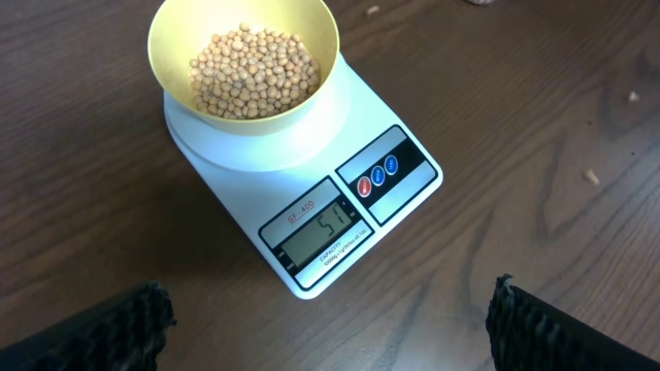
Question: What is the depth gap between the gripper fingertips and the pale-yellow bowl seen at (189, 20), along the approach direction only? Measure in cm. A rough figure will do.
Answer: Around 19 cm to go.

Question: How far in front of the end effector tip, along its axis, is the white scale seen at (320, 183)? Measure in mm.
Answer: 156 mm or so.

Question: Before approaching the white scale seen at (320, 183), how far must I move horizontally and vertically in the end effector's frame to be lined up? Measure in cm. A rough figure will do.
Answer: Move 1 cm left and 4 cm down.

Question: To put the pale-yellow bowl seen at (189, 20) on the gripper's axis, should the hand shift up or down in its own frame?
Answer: You'd move up.

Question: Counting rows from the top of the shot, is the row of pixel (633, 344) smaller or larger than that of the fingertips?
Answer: The row number is larger for pixel (633, 344).

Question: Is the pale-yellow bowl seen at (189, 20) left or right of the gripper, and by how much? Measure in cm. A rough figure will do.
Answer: Just about 10 cm left.

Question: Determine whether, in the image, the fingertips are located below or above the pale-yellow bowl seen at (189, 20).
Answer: In the image, the fingertips are below the pale-yellow bowl seen at (189, 20).

